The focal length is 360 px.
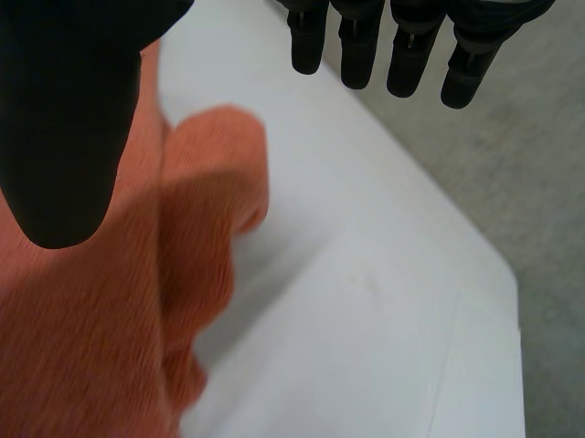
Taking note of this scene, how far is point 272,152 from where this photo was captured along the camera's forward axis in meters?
0.409

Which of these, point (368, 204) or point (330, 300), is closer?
point (330, 300)

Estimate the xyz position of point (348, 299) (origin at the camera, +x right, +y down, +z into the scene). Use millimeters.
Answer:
(57, 80, 345)

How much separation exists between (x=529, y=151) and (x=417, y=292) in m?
0.361

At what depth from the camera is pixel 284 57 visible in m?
0.595

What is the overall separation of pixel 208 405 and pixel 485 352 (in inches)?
14.55

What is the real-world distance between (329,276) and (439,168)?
1.429 ft

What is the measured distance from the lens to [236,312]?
0.872ft

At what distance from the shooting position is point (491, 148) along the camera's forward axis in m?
0.619

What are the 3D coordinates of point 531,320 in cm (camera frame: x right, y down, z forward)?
(47.7, 20.7, 70.2)

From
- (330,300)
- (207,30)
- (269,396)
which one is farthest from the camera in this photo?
(207,30)

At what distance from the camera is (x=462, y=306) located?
0.469 m

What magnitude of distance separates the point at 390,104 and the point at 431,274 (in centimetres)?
35.0

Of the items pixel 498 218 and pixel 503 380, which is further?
pixel 498 218

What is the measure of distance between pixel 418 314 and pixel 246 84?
34.8cm

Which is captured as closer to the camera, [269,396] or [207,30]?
[269,396]

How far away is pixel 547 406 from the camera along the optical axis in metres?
0.757

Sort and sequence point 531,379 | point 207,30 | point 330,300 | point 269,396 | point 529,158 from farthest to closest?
1. point 531,379
2. point 529,158
3. point 207,30
4. point 330,300
5. point 269,396

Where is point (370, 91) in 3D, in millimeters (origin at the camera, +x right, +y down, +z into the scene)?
(154, -236, 680)

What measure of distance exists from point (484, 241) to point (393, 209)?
279mm

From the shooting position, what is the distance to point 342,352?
0.303 meters

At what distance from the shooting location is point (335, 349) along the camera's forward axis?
0.983 feet

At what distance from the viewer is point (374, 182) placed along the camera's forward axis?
52.2 cm
